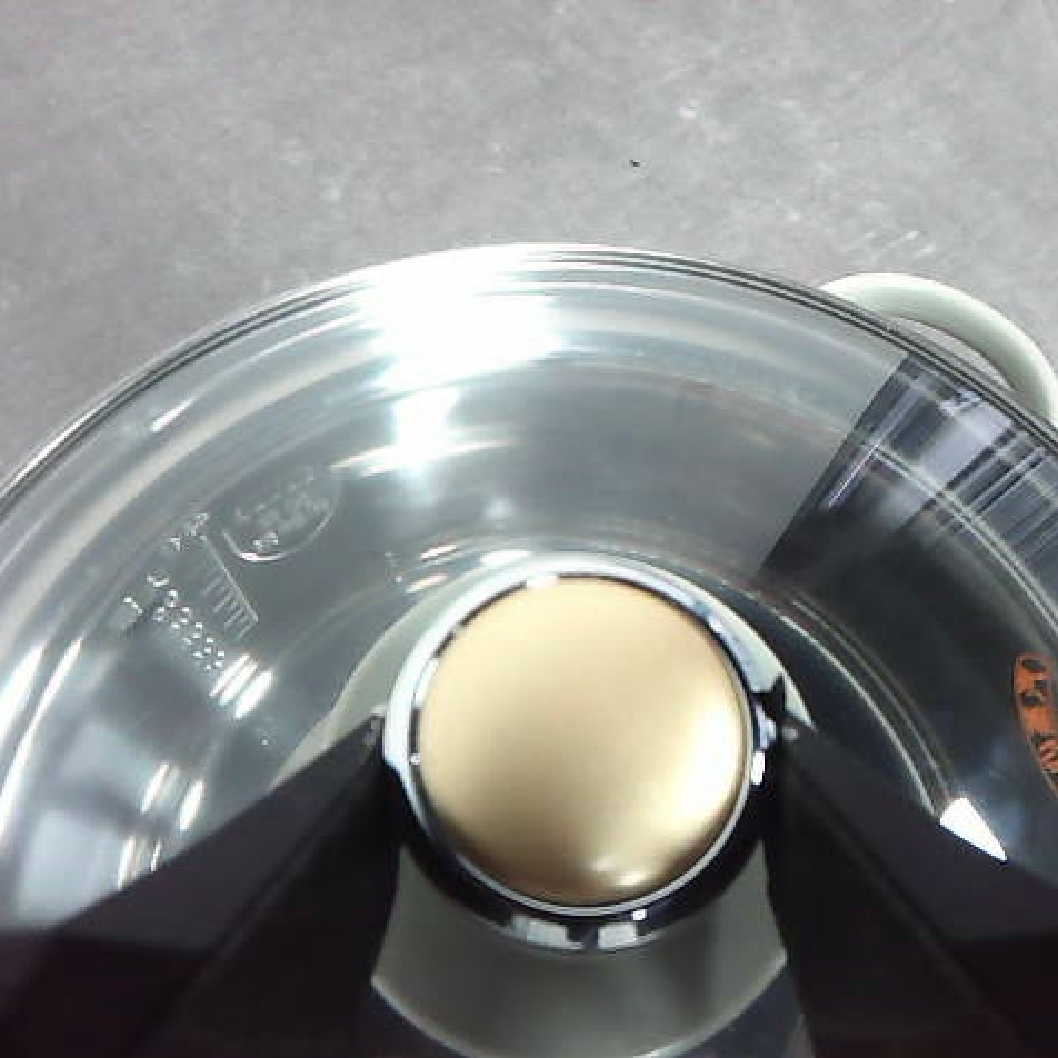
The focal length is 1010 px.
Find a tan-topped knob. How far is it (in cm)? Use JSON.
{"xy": [585, 721], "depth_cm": 10.7}
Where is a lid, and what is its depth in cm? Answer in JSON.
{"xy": [165, 616], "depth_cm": 20.3}
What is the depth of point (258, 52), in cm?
44.8
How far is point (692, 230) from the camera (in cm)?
41.0
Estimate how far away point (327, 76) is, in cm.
44.2
